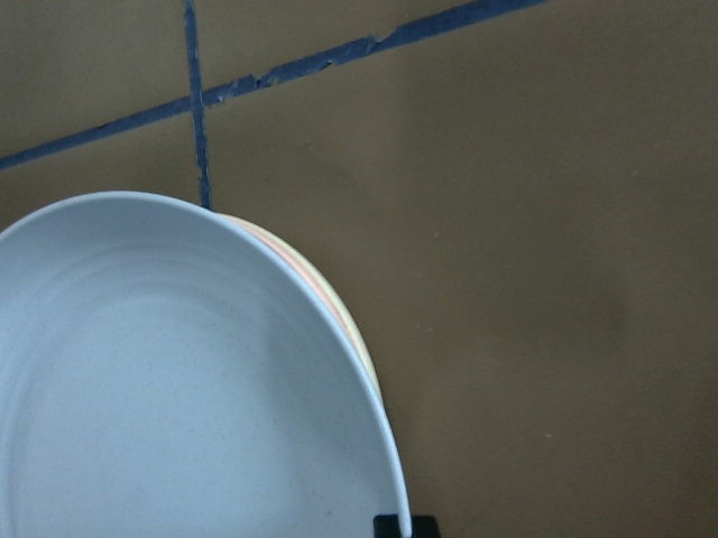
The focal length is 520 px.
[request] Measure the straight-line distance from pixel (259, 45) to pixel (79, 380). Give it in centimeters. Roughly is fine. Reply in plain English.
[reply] The direct distance between pixel (259, 45) and pixel (79, 380) works out to 20 cm.
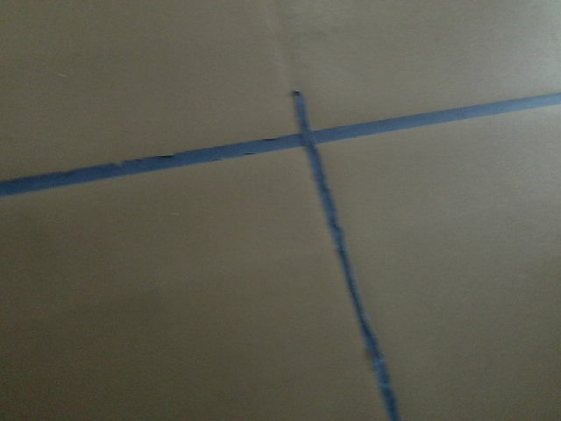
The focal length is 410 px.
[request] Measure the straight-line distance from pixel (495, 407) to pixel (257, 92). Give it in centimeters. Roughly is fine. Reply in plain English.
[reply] The direct distance between pixel (495, 407) and pixel (257, 92) works out to 29 cm.
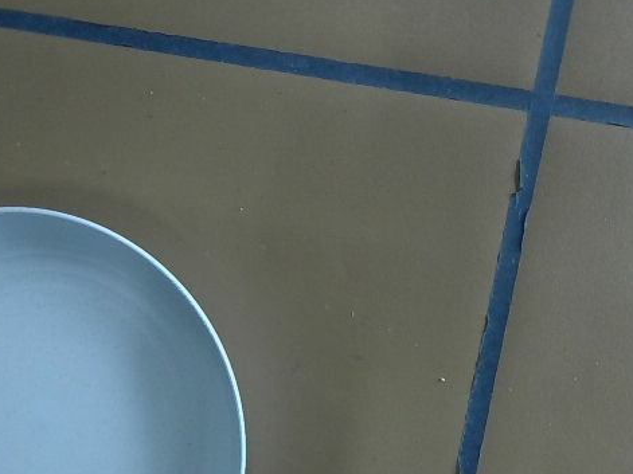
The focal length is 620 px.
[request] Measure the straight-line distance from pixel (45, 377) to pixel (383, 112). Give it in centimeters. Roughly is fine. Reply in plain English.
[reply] The direct distance between pixel (45, 377) and pixel (383, 112) works out to 22 cm.
